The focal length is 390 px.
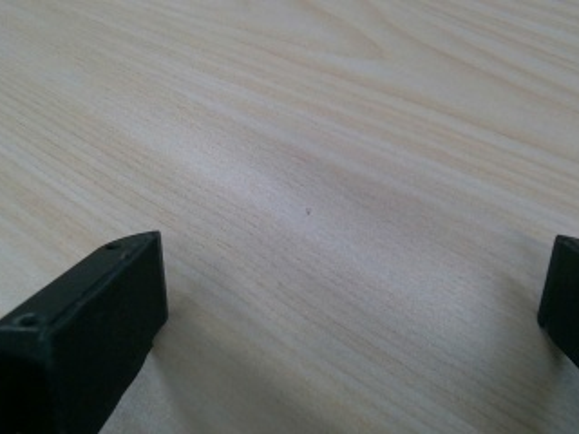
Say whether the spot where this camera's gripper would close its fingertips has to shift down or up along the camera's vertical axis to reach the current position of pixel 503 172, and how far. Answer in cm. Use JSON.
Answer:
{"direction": "up", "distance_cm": 2.0}

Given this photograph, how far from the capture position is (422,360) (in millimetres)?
92

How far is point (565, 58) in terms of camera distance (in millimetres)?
133

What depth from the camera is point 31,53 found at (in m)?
0.15

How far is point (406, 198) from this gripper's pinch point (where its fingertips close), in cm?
2.2

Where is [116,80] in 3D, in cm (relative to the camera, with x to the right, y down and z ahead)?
(-5.9, -4.7, 13.8)

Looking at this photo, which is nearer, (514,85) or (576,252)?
(576,252)

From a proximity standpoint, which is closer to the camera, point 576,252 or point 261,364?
point 576,252

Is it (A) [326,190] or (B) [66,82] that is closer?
(A) [326,190]

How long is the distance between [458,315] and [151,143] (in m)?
0.10

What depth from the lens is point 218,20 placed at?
149 mm

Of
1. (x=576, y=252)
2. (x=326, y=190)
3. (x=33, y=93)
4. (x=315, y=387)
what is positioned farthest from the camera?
(x=33, y=93)

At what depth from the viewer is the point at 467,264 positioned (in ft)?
0.34

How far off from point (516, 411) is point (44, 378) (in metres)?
0.09

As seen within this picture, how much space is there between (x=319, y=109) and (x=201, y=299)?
0.07 metres

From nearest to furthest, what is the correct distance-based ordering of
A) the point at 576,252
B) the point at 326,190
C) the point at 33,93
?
the point at 576,252 < the point at 326,190 < the point at 33,93

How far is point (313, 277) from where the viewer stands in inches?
4.05

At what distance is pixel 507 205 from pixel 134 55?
5.27 inches

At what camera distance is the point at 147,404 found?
0.302 feet

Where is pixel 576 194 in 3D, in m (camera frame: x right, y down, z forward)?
(0.084, -0.007, 0.110)

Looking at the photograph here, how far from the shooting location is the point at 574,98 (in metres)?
0.12

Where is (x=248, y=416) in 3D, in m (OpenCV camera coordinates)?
(-0.009, 0.045, 0.090)

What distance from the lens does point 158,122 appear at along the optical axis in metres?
0.13

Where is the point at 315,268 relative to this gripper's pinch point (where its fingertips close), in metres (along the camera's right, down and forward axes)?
(-0.008, 0.007, -0.008)

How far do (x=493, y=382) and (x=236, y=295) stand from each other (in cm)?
6.6

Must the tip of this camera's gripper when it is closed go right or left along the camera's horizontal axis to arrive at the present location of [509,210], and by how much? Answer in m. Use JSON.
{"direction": "right", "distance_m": 0.047}
